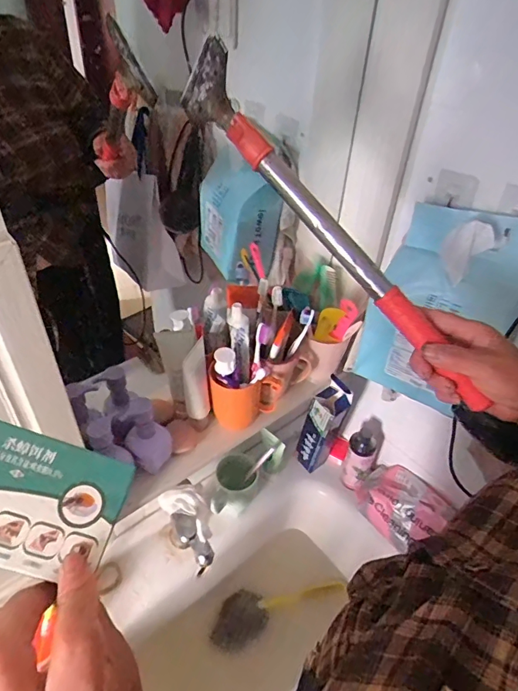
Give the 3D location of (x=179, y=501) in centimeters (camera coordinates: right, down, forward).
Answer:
(-12.3, 24.3, 69.7)

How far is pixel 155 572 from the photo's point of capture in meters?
0.820

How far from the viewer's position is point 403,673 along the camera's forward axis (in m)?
0.214

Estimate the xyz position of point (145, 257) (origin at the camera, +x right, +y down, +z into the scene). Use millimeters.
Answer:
(-306, -236, 1201)

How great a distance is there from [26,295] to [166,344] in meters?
0.330

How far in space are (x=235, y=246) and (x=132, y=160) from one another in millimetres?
234

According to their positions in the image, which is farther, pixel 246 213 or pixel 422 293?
pixel 246 213

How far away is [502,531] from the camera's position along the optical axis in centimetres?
26.0

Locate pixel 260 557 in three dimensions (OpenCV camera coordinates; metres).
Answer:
(0.002, 0.433, 0.914)

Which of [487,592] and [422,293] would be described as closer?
[487,592]

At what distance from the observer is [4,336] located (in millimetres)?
362

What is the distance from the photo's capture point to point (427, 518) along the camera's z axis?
80.6 cm

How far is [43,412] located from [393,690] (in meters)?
0.351

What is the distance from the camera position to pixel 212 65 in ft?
1.218

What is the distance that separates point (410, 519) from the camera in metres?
0.824

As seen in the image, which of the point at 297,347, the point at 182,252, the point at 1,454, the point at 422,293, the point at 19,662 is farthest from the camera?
the point at 182,252

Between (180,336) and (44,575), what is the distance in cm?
49.5

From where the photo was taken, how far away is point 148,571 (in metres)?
0.819

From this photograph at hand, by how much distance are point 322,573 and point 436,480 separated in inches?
11.99

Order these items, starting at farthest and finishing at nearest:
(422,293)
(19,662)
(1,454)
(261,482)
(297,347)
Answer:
(261,482) > (297,347) > (422,293) > (1,454) > (19,662)

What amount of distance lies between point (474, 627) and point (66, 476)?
21.2 centimetres

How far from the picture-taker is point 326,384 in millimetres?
834

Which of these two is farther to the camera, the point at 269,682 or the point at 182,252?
the point at 182,252
